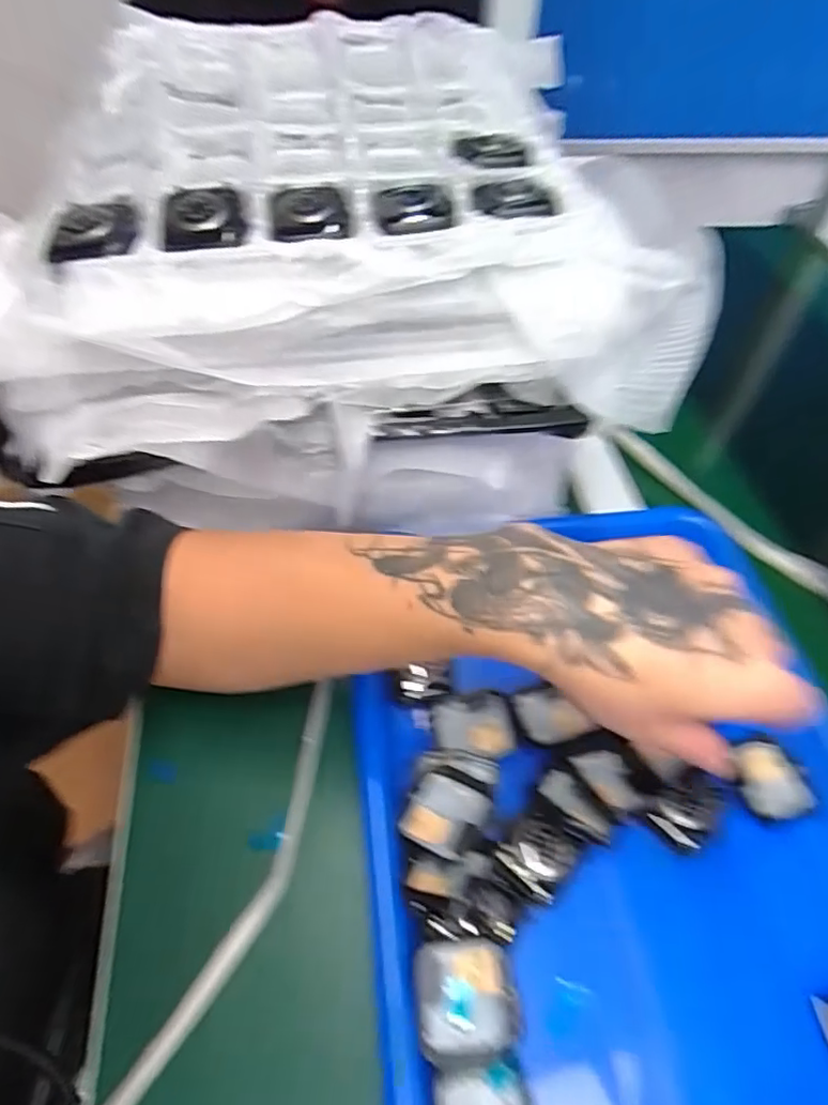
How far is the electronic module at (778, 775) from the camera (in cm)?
33.1
